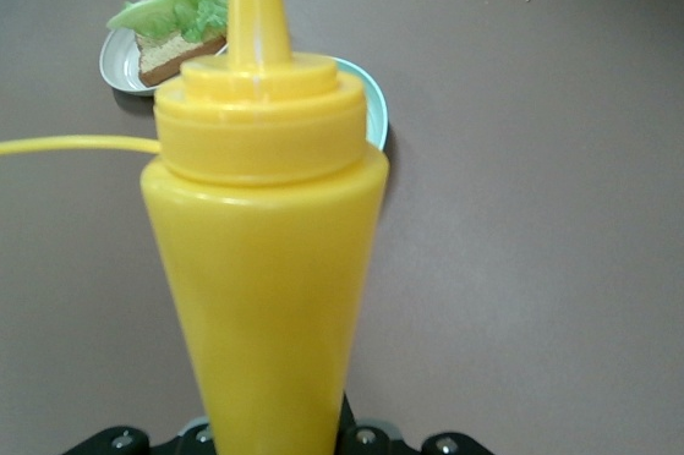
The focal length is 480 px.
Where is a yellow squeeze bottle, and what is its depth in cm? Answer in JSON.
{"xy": [262, 187], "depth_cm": 7.1}
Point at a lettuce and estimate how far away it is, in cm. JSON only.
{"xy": [191, 10], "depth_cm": 50.9}
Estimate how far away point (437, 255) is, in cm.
32.3
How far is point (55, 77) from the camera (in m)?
0.601
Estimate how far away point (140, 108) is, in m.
0.514
